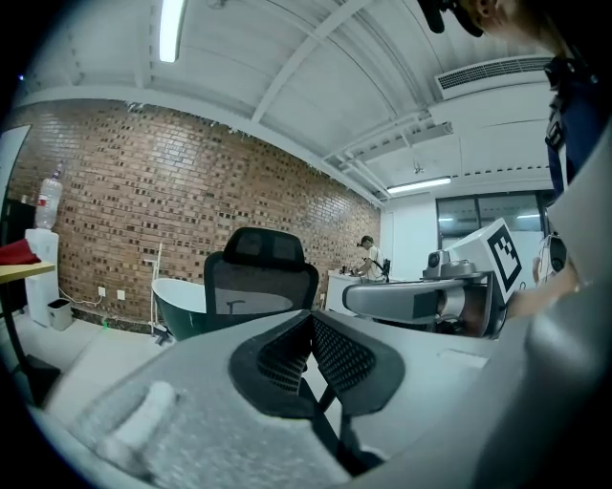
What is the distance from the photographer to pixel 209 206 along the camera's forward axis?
1316 millimetres

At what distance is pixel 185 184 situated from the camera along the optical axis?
115.1 centimetres

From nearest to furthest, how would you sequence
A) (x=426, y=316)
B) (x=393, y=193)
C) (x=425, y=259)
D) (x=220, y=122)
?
(x=426, y=316), (x=220, y=122), (x=425, y=259), (x=393, y=193)

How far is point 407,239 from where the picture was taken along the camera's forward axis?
287.6 centimetres

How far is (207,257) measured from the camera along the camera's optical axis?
55.1 cm

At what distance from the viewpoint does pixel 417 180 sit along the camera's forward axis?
2.440 metres

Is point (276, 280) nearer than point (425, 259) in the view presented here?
Yes

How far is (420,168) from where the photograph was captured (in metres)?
1.873

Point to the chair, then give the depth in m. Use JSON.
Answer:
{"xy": [260, 278], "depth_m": 0.602}

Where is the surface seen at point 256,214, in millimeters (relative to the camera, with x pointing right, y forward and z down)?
(-607, 1638, -292)

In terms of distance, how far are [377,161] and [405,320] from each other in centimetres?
284.4

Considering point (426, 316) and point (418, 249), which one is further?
point (418, 249)

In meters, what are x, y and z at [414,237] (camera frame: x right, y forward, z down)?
(2.348, 2.770, -0.036)

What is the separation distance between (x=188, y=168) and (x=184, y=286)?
1.172 metres

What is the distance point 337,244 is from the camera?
8.113 ft

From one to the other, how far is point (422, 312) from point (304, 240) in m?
1.981

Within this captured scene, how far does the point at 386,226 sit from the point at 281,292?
3412 mm

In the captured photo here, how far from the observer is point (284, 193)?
187.6 cm
